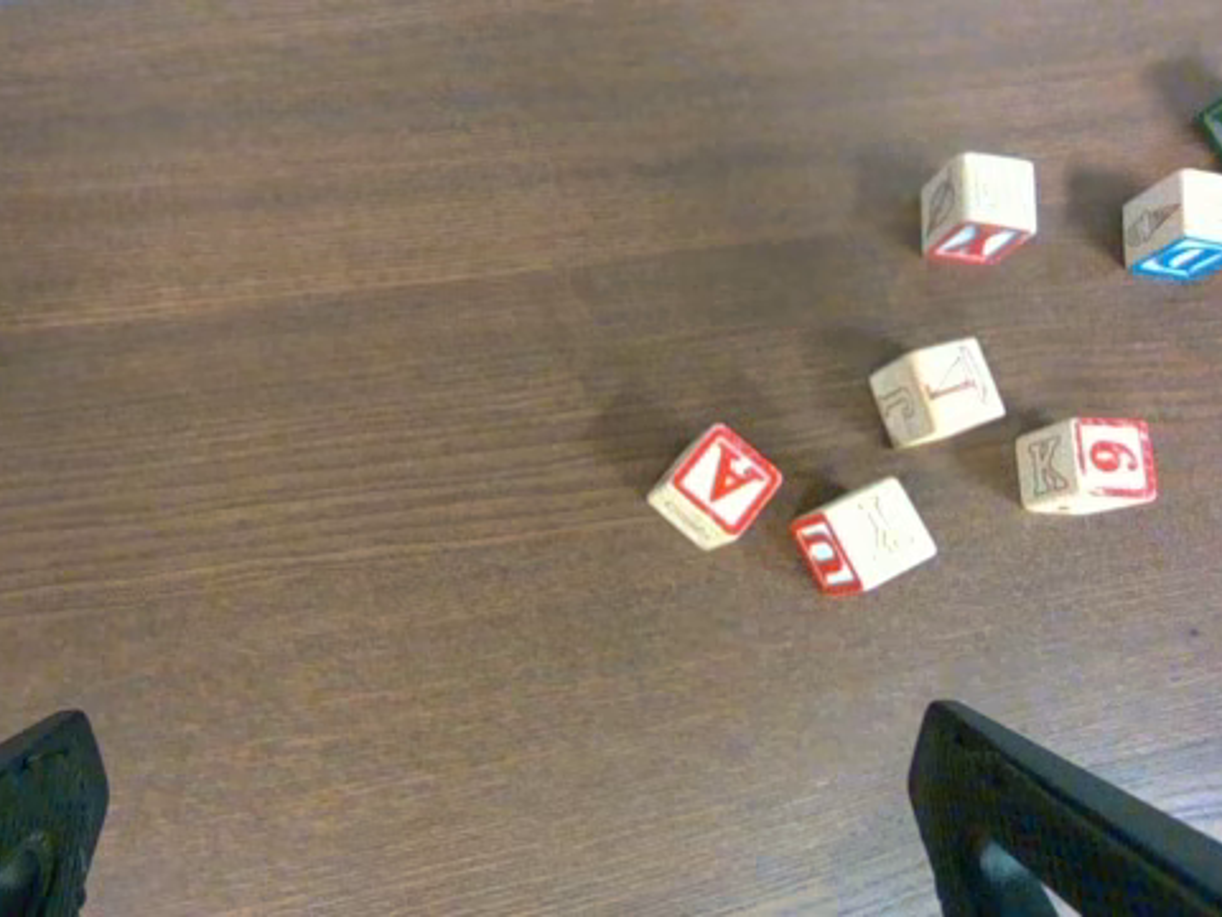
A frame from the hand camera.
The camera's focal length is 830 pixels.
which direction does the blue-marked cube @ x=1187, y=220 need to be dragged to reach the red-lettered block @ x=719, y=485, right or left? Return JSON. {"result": "left"}
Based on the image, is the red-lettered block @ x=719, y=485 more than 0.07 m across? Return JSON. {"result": false}
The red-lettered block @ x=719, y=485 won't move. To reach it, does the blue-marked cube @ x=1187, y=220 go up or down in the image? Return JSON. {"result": "down"}
